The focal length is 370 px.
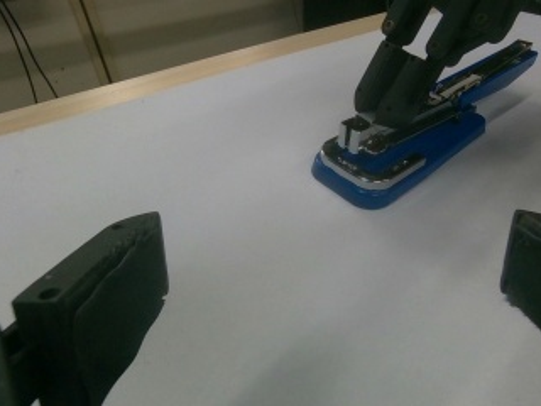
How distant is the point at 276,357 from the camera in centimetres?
14.8

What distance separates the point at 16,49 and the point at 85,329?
1339mm

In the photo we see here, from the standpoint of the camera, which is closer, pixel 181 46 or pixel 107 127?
pixel 107 127

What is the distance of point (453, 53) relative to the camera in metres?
0.180

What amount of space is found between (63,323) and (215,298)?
111 mm

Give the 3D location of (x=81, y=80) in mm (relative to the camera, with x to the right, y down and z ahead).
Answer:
(-632, -413, 1277)

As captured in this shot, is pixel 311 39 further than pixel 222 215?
Yes

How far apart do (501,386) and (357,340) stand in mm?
56

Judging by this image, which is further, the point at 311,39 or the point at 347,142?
the point at 311,39

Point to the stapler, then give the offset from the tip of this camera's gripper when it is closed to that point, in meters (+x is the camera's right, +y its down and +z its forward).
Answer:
[398,164], offset (0.058, -0.030, 0.099)

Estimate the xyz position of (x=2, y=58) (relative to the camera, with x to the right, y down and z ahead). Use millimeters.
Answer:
(-763, -414, 1099)

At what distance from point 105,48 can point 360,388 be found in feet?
4.644

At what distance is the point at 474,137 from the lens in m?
0.249

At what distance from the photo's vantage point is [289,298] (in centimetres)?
16.8

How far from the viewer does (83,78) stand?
1278 mm

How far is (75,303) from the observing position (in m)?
0.065

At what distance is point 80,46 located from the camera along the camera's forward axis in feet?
4.025

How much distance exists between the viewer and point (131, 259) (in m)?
0.080
